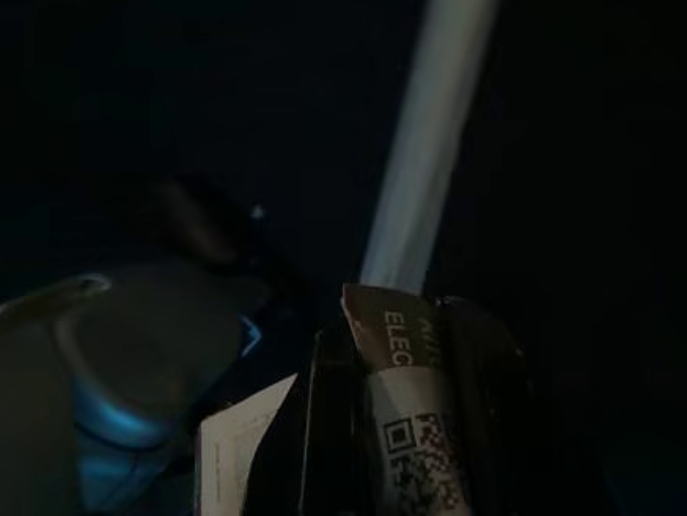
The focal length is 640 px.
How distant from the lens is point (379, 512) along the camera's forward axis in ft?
0.246

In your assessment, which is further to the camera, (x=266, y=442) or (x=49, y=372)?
(x=49, y=372)

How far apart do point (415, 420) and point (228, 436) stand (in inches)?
2.28

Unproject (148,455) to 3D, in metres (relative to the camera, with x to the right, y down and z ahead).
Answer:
(-0.087, 0.088, 0.288)

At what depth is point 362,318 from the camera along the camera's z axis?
0.095 m

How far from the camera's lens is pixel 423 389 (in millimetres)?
84

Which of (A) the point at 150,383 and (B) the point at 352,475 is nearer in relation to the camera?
(B) the point at 352,475

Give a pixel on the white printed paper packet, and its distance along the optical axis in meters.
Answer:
[404,450], 0.078 meters

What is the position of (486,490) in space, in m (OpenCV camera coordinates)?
(0.016, 0.025, 0.071)

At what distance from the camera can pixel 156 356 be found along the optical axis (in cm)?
30.4

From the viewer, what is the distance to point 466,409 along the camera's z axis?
8.0 cm

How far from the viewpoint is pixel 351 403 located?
0.079m

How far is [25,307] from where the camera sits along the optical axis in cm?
29.7

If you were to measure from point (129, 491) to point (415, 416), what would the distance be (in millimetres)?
249

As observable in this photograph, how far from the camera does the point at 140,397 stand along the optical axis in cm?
27.8
